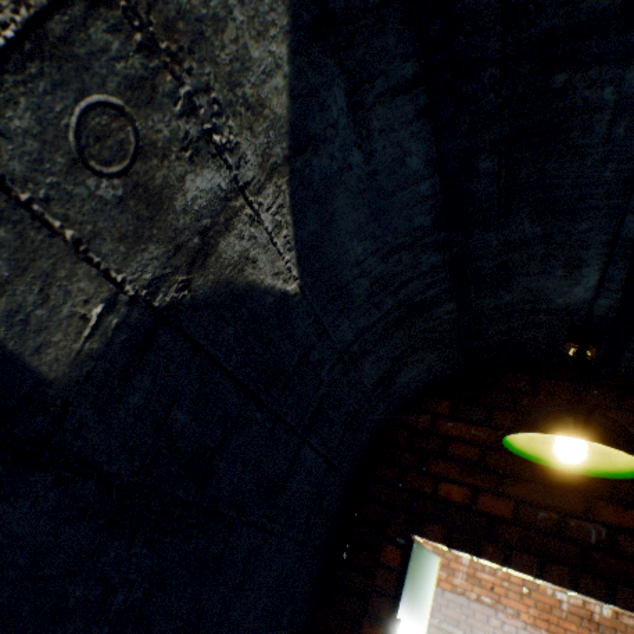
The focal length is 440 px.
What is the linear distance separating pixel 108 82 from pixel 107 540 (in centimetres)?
84

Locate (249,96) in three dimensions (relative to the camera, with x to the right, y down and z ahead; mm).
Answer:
(-138, -430, 876)

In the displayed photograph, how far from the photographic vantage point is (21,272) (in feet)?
2.08

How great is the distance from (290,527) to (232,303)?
1.00 metres

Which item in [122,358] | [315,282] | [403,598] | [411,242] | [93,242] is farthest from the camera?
[403,598]

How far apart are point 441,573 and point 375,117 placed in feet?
21.1

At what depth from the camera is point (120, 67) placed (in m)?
0.69

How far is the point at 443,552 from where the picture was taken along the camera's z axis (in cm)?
608

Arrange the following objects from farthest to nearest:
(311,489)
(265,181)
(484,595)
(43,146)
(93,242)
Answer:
(484,595) → (311,489) → (265,181) → (93,242) → (43,146)

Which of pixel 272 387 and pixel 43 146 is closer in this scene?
pixel 43 146

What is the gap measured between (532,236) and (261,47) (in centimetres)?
107

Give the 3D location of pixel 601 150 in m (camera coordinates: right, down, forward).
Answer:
(0.71, -0.42, 1.21)

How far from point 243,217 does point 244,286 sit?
7.0 inches

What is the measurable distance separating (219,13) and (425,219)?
2.68ft

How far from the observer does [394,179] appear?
1.22 meters

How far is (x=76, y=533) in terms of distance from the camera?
781 mm

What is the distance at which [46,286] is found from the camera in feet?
2.21

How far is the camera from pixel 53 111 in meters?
0.63

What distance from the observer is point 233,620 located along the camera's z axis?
1.33 meters

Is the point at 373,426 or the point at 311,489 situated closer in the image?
the point at 311,489

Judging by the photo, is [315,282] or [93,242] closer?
[93,242]

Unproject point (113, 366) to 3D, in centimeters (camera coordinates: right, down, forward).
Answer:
(-39, 10, 81)

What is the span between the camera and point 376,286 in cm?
151
